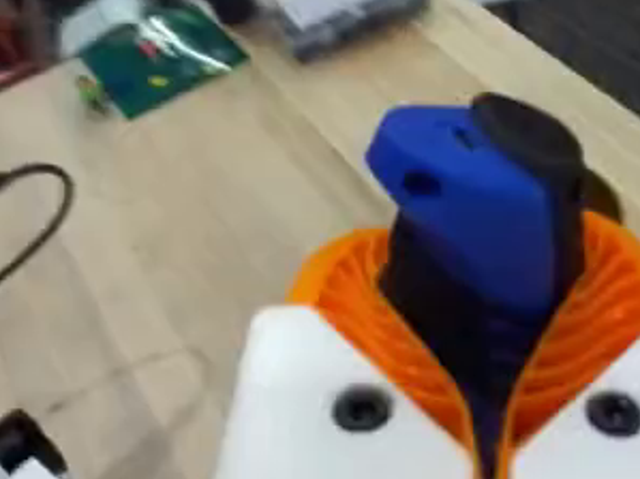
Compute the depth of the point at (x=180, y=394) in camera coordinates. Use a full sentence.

As far as I can tell, the point at (x=180, y=394) is 72.3 cm from the camera.

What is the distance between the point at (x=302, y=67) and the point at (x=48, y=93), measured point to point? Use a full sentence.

The point at (x=302, y=67) and the point at (x=48, y=93) sit about 33.2 cm from each other.

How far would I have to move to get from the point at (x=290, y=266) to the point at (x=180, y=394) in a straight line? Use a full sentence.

The point at (x=180, y=394) lies at a distance from the point at (x=290, y=266) of about 16.2 cm.

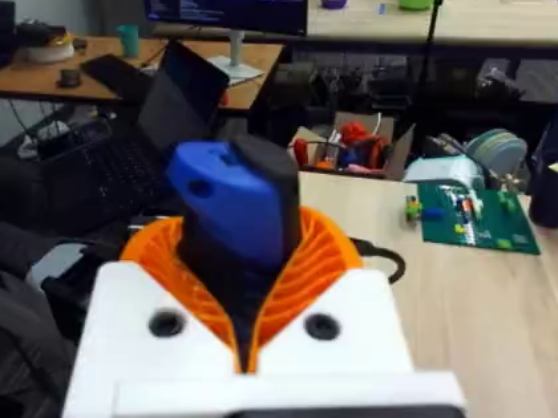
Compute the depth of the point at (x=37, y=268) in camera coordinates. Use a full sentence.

As far as I can tell, the point at (x=37, y=268) is 41.3 cm from the camera.

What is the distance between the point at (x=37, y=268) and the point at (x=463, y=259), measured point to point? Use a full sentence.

The point at (x=37, y=268) and the point at (x=463, y=259) sit about 62.4 cm from each other.

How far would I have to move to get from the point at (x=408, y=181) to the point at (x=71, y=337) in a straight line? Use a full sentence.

The point at (x=71, y=337) lies at a distance from the point at (x=408, y=181) of about 76.4 cm.

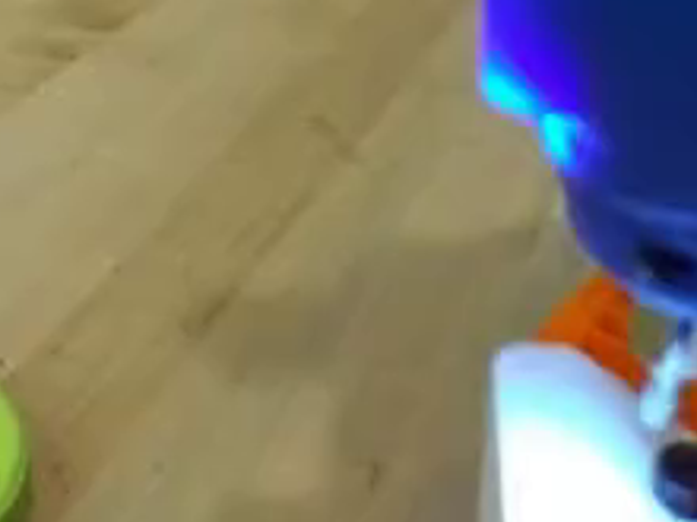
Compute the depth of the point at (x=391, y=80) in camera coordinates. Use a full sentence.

As far as I can tell, the point at (x=391, y=80) is 55.7 cm from the camera.

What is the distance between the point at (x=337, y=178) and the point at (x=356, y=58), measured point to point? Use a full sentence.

The point at (x=337, y=178) and the point at (x=356, y=58) sit about 10.6 cm from each other.

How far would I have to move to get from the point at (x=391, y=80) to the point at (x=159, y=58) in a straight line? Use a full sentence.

The point at (x=159, y=58) lies at a distance from the point at (x=391, y=80) of about 11.0 cm.

